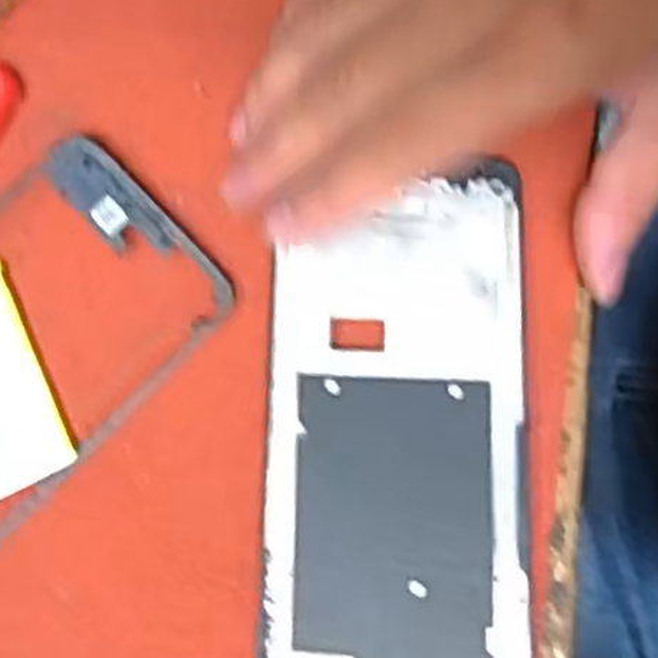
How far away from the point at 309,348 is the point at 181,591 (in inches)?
3.14

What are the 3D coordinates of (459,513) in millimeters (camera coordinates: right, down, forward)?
(36, 50, 278)

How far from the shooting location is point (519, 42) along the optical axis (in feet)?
0.733

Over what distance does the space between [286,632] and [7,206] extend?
0.503ft

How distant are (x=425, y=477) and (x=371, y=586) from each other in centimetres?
3.4

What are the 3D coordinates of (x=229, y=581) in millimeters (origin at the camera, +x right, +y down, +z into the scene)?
(-30, 72, 285)

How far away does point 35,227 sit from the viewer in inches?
11.37

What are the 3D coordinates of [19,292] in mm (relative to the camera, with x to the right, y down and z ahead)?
(-99, -12, 288)

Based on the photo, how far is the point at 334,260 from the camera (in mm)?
283

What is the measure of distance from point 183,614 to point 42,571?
1.71 inches

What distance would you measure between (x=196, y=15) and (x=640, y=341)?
27.1cm

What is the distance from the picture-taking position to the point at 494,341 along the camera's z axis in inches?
11.03

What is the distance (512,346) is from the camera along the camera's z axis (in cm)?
28.0

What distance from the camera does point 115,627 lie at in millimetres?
284

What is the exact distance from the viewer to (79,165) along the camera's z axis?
27.7cm

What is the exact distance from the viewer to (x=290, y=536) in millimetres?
278

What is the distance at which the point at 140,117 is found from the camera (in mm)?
292
